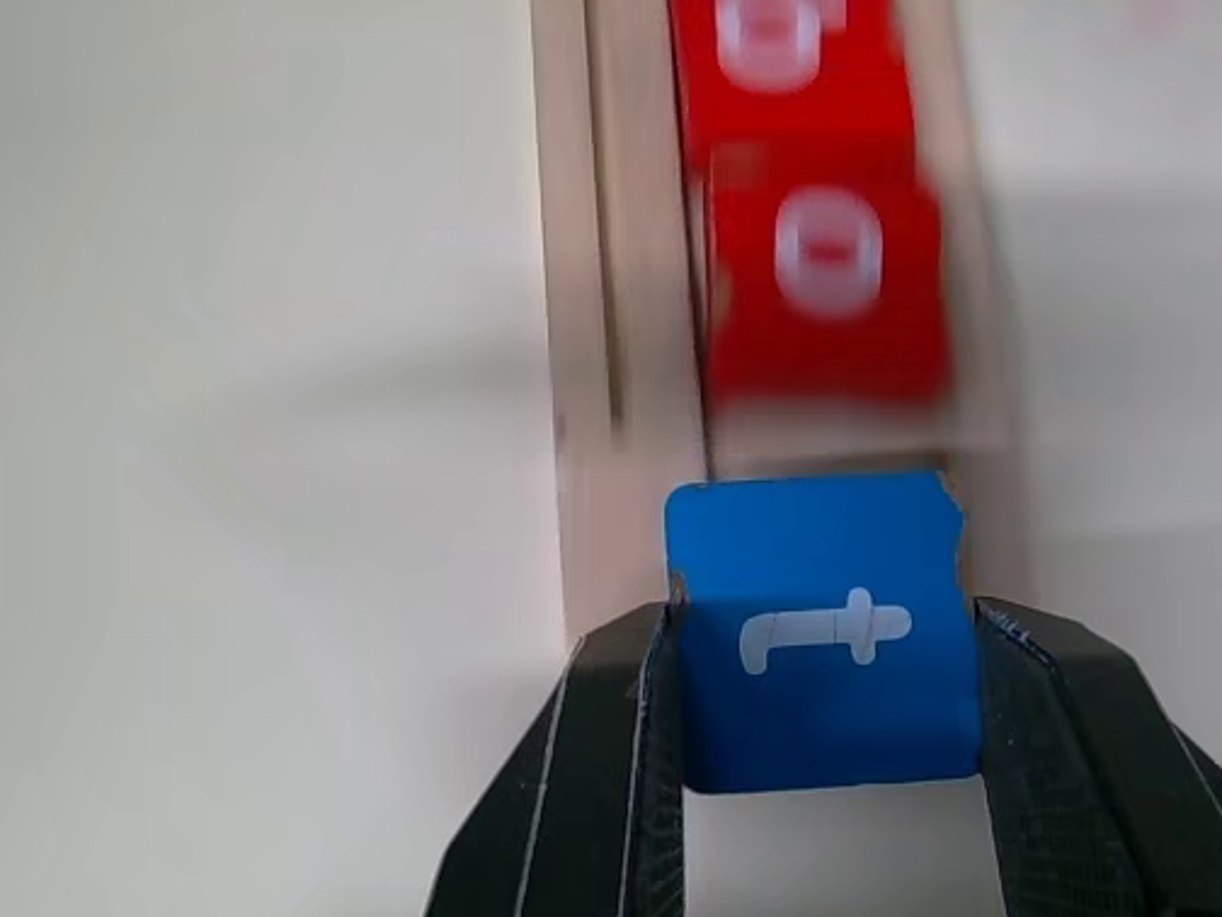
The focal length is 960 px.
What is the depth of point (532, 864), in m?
0.063
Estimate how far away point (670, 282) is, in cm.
14.8
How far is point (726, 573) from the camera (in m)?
0.099
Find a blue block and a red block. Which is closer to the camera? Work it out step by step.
Blue block: at (828, 636), depth: about 9.7 cm
Red block: at (828, 268), depth: about 13.3 cm
Comparison: 9.7 < 13.3
Closer to the camera: blue block
